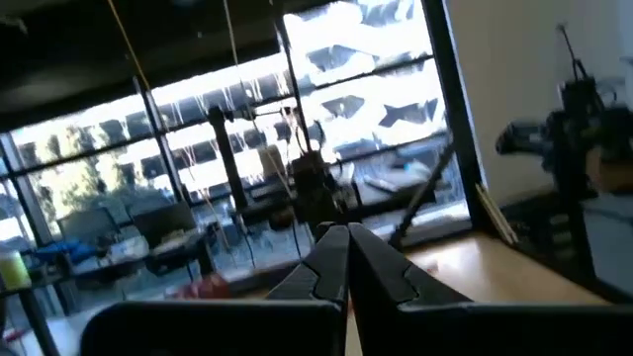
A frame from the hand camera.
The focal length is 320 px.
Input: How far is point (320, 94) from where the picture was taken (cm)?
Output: Roughly 302.8 centimetres from the viewpoint.
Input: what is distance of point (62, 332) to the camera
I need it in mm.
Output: 2559 millimetres.
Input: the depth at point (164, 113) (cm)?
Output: The depth is 291.7 centimetres.
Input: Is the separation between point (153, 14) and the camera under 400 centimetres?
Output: Yes
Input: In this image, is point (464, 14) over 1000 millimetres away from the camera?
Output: Yes
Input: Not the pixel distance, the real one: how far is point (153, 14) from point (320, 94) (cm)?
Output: 155.5 centimetres
